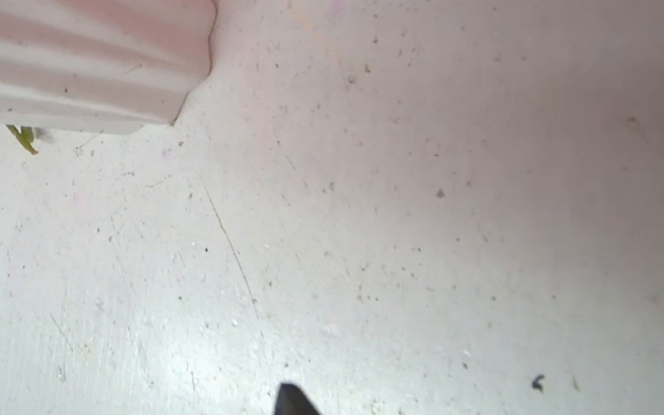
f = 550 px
ok so the spot at pixel (504, 261) and the spot at pixel (11, 231), which one is further away from the camera in this shot
=> The spot at pixel (11, 231).
What's the range from the camera to the spot at pixel (452, 31) in centimetres?
=> 19.7 cm.
Work out whether the spot at pixel (552, 390) or the spot at pixel (38, 292) is the more distant one.
=> The spot at pixel (38, 292).
